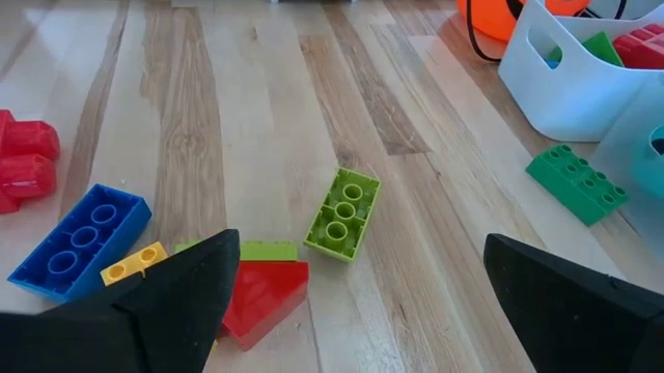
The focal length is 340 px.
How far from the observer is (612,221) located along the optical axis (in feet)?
0.862

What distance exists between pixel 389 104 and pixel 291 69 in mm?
104

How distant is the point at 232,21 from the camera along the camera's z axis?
0.380 meters

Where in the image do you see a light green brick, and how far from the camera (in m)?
(342, 211), 0.219 m

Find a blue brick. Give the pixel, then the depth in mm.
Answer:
(77, 233), 186 mm

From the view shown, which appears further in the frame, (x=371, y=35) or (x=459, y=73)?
(x=371, y=35)

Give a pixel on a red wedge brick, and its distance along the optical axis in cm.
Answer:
(264, 295), 16.7 cm

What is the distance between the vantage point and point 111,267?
176 mm

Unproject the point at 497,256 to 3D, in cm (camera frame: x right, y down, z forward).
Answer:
(4.9, 2.0, 10.0)

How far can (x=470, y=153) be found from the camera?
0.292 meters

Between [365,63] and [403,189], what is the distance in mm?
167

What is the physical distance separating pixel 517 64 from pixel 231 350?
0.356 meters

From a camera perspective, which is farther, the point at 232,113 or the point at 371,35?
the point at 371,35

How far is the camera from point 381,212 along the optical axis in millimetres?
243

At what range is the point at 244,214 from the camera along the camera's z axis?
0.753 ft

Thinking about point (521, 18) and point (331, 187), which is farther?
point (521, 18)

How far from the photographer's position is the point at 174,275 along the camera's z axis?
7.3 centimetres

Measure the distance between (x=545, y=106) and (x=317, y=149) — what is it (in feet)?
0.692

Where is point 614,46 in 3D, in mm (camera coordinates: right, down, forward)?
(268, -135, 318)

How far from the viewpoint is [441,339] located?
0.635 ft
